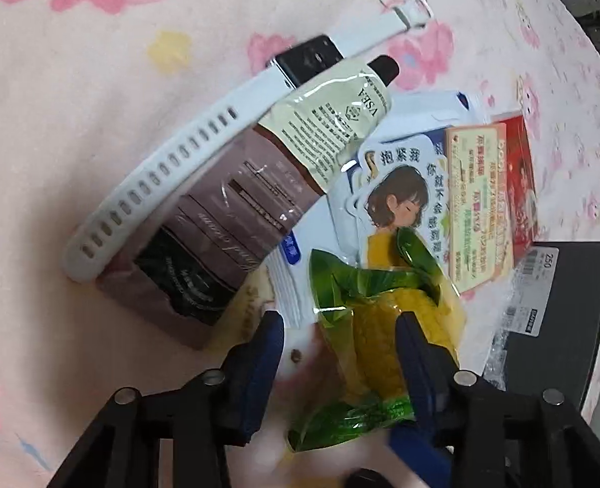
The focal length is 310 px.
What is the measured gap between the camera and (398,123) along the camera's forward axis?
0.156 meters

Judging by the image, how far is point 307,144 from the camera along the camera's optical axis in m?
0.110

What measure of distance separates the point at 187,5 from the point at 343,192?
110mm

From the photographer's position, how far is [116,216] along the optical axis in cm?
8.5

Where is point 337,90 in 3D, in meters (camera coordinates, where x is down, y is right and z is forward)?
(-0.061, 0.014, 0.110)

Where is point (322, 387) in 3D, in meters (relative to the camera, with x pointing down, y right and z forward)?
(0.074, 0.010, 0.146)

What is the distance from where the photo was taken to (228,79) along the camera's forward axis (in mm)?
103

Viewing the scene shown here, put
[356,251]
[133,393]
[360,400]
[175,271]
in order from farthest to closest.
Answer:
1. [356,251]
2. [360,400]
3. [175,271]
4. [133,393]

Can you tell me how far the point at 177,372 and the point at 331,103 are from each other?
0.122 m

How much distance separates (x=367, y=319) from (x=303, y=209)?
0.192 feet

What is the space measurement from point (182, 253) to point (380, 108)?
0.100 metres

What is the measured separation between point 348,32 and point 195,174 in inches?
4.55

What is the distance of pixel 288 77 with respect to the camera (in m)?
0.117

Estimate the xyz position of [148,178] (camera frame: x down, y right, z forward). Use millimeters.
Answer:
(-21, -50, 91)

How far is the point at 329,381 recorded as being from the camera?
145 millimetres

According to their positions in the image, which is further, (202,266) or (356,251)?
(356,251)

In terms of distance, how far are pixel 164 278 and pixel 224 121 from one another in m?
0.059

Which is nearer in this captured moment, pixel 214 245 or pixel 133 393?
pixel 133 393

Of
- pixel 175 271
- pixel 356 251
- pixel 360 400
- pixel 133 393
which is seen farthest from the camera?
pixel 356 251

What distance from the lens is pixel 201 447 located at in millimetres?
54

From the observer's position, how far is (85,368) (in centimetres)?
8.3

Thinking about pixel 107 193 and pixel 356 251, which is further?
pixel 356 251

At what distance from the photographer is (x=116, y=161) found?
8.2 cm
